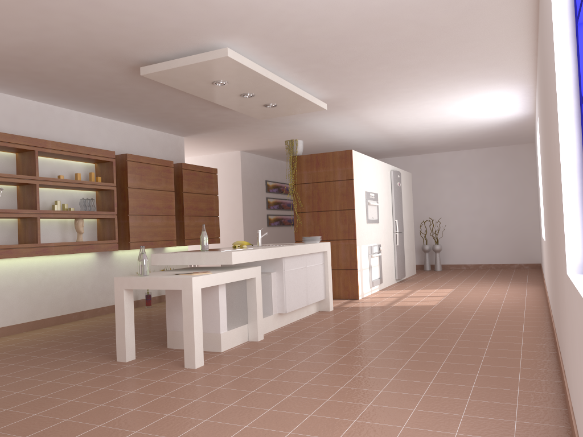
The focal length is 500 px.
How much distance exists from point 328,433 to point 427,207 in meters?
9.13

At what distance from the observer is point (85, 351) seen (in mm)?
4273

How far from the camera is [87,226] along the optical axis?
605cm

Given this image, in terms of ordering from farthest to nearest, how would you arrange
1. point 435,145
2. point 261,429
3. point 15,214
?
point 435,145 → point 15,214 → point 261,429

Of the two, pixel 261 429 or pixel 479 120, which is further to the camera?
pixel 479 120

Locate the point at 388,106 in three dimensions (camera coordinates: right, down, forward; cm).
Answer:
(125, -144, 651)

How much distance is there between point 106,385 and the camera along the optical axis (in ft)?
10.7

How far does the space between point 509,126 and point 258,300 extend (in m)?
5.84

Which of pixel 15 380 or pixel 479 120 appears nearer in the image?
pixel 15 380

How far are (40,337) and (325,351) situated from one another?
9.62 feet

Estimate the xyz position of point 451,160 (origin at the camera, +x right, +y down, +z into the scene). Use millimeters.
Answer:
(3404, -1240, 10725)

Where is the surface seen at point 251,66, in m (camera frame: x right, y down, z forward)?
(-0.34, -1.31, 4.37)

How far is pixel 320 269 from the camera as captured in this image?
572cm

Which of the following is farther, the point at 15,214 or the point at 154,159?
the point at 154,159

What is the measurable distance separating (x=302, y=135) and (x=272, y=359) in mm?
5115

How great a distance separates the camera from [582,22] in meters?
2.07

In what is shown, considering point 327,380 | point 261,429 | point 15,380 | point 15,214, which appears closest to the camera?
point 261,429

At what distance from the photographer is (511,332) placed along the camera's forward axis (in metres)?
4.32

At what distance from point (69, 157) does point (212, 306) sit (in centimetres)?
282

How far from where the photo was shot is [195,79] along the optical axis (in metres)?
4.59

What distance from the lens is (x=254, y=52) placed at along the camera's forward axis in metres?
4.34

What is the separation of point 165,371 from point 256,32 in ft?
8.59

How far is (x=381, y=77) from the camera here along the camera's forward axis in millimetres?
5243
